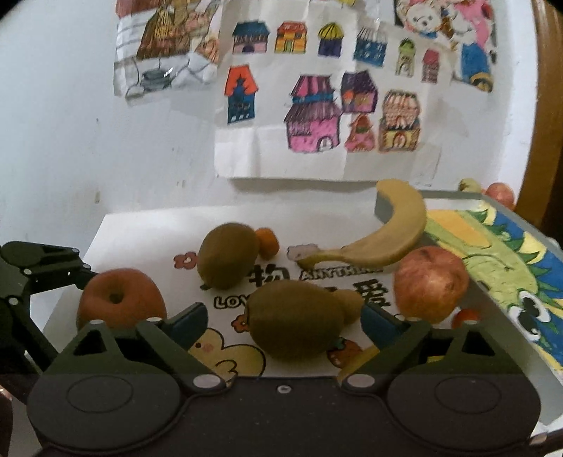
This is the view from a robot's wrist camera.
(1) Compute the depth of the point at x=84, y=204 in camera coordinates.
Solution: 13.0 inches.
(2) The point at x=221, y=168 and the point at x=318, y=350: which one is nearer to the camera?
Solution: The point at x=318, y=350.
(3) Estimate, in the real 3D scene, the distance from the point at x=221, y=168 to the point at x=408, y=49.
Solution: 13.2 inches.
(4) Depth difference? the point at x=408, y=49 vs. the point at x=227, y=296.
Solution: 2.4 inches.
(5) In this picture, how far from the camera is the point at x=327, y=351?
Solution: 6.9 inches.
